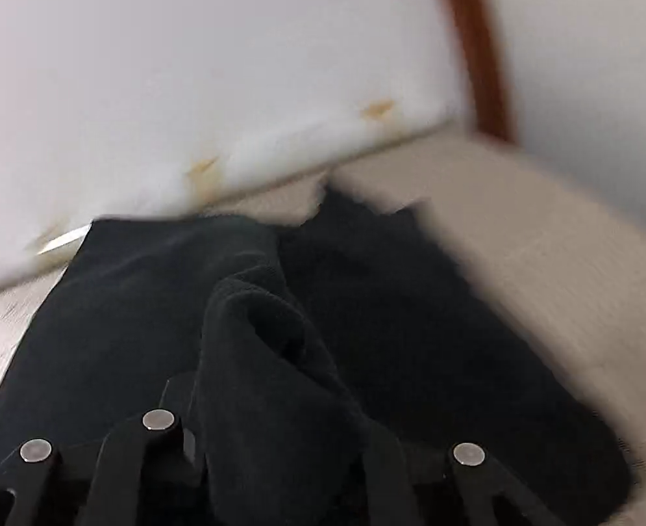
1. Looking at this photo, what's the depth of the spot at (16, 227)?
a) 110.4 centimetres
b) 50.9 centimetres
b
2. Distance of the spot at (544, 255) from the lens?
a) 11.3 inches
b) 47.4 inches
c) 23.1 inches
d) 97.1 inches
a
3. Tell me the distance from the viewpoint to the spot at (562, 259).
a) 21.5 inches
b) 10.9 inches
b
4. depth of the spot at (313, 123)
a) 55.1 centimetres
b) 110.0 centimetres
a
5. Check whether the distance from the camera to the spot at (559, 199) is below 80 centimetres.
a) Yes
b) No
a
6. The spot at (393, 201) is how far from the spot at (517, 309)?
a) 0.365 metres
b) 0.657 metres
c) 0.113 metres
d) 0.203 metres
d
